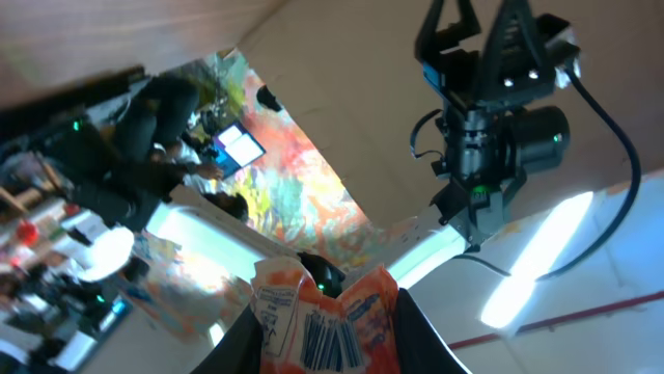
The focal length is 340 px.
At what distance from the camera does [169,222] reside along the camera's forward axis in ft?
1.31

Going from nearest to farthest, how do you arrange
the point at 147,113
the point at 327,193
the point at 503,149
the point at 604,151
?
the point at 503,149 < the point at 604,151 < the point at 147,113 < the point at 327,193

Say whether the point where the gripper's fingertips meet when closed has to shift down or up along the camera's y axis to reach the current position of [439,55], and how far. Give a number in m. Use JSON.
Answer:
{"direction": "up", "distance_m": 0.169}

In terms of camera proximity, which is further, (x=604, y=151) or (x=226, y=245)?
(x=604, y=151)

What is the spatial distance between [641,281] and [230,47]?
2316mm

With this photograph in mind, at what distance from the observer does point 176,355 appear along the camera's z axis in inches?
156.06

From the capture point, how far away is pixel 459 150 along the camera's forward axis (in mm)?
369

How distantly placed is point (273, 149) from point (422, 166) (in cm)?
198.2

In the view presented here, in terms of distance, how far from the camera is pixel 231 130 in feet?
7.64

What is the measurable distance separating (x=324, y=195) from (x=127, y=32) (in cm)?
249.1

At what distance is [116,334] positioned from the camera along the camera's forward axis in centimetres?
353.0

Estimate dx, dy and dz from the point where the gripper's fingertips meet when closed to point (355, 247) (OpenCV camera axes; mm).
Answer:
(199, 492, 2885)

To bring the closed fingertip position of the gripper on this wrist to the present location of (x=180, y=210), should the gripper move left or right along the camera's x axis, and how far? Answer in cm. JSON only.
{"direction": "left", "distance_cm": 18.0}

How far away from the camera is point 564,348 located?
6.567 ft

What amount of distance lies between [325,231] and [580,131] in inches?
96.36

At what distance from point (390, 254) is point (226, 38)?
1.765 ft

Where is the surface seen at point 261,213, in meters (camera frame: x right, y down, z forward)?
(-0.632, 0.225, 3.006)

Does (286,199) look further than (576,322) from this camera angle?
Yes

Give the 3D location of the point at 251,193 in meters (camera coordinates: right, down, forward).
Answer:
(-0.705, 0.048, 2.923)

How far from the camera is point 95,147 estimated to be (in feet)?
1.26

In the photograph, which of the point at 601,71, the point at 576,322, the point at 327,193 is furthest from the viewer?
the point at 327,193

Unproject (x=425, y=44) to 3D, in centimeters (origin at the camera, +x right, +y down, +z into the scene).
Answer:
(9.6, -14.8, 34.5)

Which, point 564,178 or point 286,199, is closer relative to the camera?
point 564,178

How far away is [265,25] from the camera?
74.6 cm

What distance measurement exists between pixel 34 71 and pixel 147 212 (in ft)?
0.56

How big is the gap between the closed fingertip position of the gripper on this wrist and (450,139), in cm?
31.7

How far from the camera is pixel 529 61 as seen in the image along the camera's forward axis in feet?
0.85
